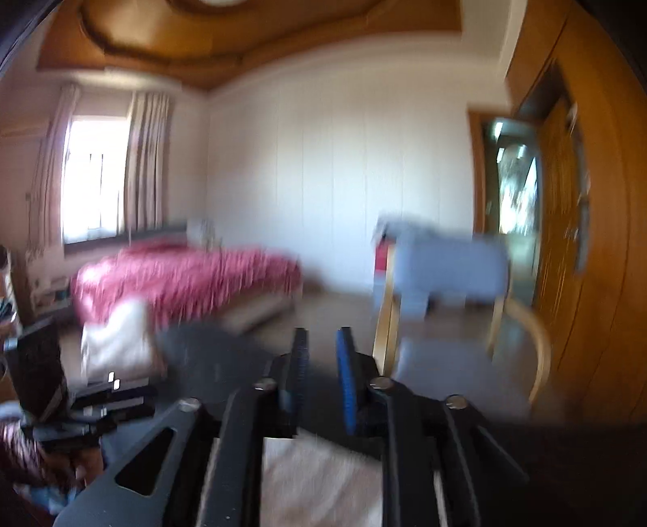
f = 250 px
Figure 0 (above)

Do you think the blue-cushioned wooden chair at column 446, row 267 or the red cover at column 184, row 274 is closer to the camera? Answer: The blue-cushioned wooden chair.
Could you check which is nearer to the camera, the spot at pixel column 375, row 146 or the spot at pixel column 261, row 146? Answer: The spot at pixel column 375, row 146.
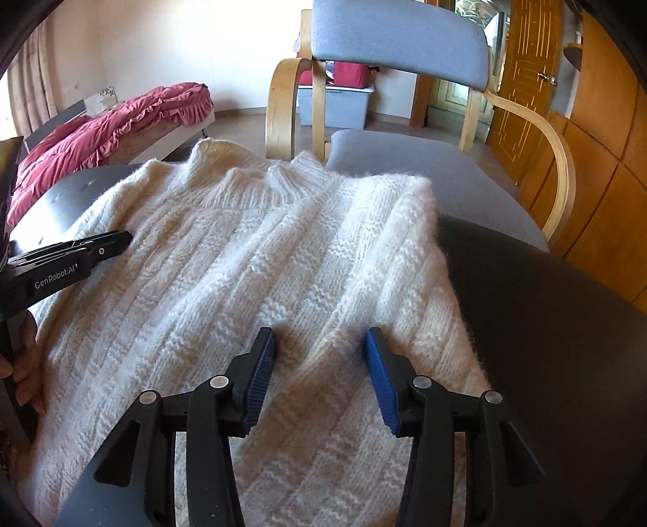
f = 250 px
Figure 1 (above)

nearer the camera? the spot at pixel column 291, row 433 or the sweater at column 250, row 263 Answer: The spot at pixel column 291, row 433.
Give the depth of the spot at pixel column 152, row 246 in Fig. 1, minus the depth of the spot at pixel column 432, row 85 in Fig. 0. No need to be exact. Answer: -6 feet.
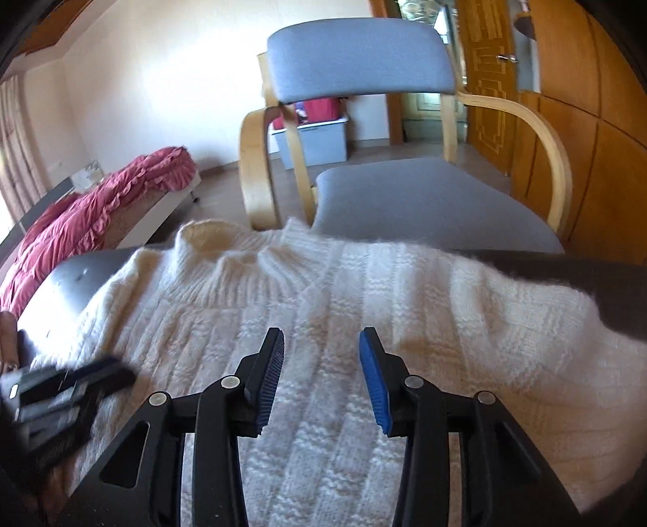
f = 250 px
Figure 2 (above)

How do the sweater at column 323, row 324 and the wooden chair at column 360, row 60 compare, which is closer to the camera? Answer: The sweater.
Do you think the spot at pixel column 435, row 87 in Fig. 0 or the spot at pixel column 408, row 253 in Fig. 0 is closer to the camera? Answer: The spot at pixel column 408, row 253 in Fig. 0.
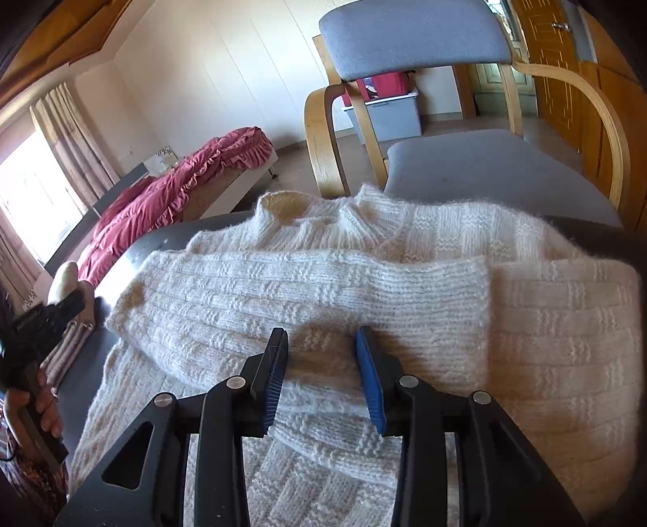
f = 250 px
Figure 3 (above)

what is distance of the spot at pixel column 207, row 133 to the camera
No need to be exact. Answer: 9 feet.
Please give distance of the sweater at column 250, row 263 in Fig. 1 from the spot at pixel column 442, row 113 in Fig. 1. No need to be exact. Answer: 10 feet.
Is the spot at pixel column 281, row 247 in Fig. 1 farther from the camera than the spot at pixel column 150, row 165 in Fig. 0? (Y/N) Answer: N.
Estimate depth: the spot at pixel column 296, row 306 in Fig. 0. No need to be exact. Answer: 8 feet.
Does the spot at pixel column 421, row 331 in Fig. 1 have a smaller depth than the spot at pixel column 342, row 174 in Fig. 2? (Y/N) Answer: Y.
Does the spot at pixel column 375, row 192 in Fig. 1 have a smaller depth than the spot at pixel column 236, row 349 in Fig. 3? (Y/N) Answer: N.
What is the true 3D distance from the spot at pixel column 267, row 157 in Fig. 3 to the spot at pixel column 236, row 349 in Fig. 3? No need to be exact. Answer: 6 feet.
